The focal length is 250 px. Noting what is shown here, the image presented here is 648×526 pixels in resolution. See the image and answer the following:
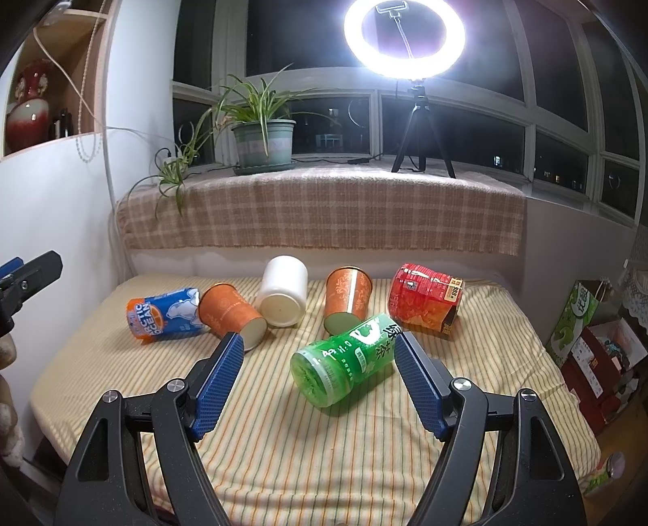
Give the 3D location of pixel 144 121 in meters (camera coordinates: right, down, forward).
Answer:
(-0.509, -0.427, 0.493)

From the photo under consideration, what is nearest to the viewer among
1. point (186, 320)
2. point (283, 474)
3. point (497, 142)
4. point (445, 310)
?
point (283, 474)

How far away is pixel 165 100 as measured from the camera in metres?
0.547

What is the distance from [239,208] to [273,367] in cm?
29.1

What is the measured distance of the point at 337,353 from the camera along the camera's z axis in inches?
8.72

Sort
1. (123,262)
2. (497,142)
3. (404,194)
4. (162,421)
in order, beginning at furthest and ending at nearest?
1. (497,142)
2. (123,262)
3. (404,194)
4. (162,421)

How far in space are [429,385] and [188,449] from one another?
3.07 inches

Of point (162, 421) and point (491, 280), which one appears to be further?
point (491, 280)

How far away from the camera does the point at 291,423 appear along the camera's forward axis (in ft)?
0.702

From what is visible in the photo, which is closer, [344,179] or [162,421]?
[162,421]

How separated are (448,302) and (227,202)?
1.307ft

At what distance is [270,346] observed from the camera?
0.314 meters

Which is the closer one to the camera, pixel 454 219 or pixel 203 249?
pixel 454 219

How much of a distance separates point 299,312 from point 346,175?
0.237m

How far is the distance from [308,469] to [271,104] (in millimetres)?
602

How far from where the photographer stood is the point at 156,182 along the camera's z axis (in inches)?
23.02

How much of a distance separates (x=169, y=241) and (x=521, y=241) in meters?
0.758

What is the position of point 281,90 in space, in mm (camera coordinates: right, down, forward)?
(-174, -811, 907)

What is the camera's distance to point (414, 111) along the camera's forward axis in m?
0.392

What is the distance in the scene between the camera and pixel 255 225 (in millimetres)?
446

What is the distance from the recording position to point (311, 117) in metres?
1.003

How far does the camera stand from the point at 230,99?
925 millimetres

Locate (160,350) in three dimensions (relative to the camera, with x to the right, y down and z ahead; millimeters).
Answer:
(-231, 118, 296)
